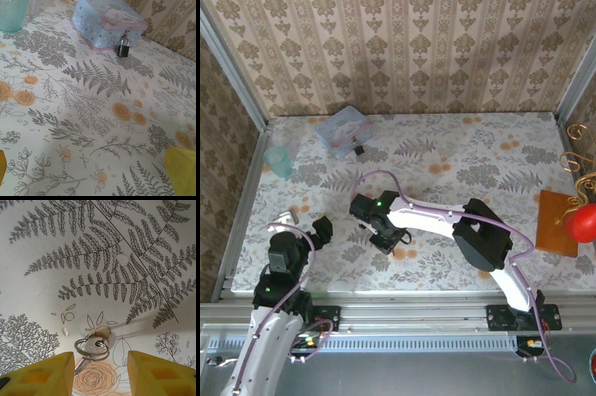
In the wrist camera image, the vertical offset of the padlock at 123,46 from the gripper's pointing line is 0.015 metres up.
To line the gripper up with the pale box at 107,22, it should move 0.051 metres right and 0.070 metres up.
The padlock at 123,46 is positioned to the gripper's right.
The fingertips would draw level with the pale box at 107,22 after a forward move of 0.304 metres.
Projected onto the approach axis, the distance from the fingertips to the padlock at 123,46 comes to 0.359 metres.
